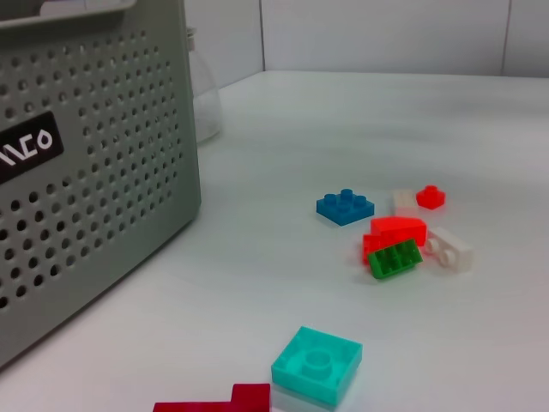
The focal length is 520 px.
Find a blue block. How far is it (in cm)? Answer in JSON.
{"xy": [317, 365], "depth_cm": 23.6}
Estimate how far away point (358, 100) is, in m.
0.700
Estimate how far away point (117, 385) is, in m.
0.248
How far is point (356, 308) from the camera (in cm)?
29.0
